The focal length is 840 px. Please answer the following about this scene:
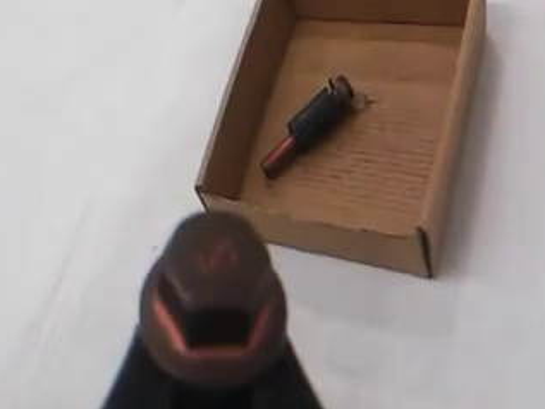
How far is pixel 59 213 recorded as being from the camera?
0.59m

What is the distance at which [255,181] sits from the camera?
0.54 m

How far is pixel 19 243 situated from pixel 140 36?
0.606 ft

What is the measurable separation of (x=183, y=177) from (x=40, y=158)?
123 mm

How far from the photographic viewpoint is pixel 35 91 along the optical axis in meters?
0.66

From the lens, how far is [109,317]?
0.53 metres

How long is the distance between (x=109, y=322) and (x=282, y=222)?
0.409 feet

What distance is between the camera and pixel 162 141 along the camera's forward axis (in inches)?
23.19

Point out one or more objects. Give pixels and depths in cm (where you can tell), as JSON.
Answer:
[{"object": "cardboard box", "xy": [308, 229], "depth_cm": 48.9}, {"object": "bolt", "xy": [214, 303]}]

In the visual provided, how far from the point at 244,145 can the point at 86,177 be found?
0.398ft

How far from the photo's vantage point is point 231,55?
0.61 m

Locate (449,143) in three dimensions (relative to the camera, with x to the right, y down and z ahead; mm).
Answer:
(95, -33, 475)

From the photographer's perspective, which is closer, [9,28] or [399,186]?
[399,186]

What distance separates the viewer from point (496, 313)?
455 millimetres

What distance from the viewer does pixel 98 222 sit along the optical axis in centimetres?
57.1

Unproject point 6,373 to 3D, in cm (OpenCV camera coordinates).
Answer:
(-16.2, 10.3, 53.1)
